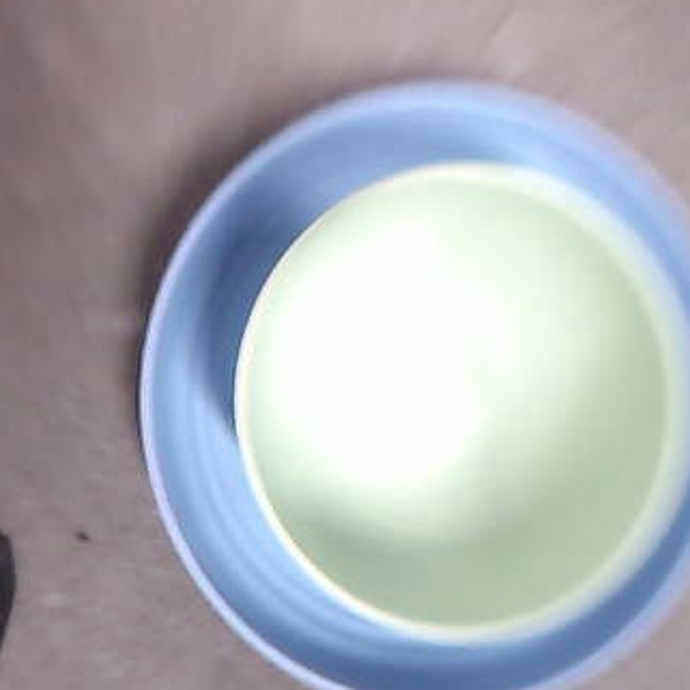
To set a sponge in the same half of the image as the part of the plate at pixel (x=211, y=448), should the robot put it in the right or left half? Answer: left
The bowl at pixel (x=465, y=400) would end up on which side, right or left, if the picture were turned through 360°? Answer: right
If the bowl at pixel (x=465, y=400) were knocked straight sideways toward the farther of the photo's left and right edges, which edge would it head for, right or left? Answer: left
